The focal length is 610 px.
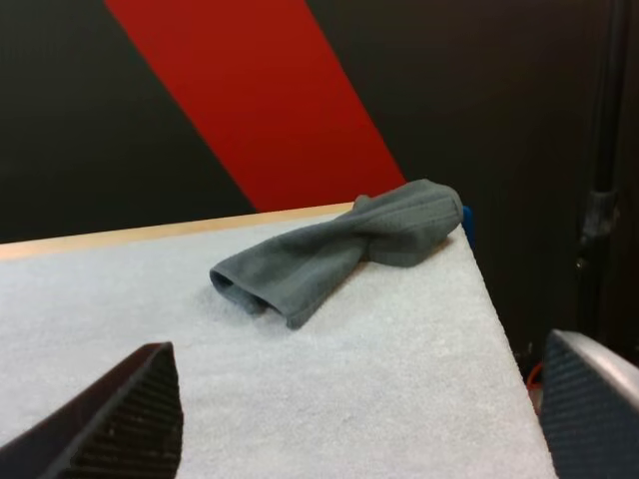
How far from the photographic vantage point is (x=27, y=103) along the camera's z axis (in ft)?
3.359

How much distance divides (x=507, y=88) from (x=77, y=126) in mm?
735

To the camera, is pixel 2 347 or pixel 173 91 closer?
pixel 2 347

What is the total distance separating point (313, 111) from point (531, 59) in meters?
0.371

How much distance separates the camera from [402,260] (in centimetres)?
70.5

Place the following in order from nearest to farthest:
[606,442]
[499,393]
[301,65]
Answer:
[606,442] → [499,393] → [301,65]

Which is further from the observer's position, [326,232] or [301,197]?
[301,197]

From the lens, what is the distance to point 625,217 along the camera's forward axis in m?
1.089

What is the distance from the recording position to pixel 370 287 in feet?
2.235

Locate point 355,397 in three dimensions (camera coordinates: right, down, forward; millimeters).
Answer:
(26, 135, 550)

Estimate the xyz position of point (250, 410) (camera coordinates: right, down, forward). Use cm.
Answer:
(-7.0, 14.7, 55.4)

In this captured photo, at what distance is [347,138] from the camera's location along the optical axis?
108.6 centimetres

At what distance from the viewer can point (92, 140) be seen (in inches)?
41.90

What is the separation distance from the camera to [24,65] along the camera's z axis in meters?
0.989

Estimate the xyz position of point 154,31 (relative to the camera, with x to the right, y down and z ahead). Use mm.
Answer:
(-272, -343, 966)

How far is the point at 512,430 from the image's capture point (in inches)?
19.67

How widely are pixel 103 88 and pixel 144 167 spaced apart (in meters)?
0.151

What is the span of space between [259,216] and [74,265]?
0.820 ft

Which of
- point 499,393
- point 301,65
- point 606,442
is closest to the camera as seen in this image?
point 606,442

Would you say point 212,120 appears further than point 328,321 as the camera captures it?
Yes

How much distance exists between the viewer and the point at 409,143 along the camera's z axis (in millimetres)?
1089

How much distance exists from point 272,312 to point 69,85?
0.607 meters

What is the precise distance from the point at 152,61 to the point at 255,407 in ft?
2.176
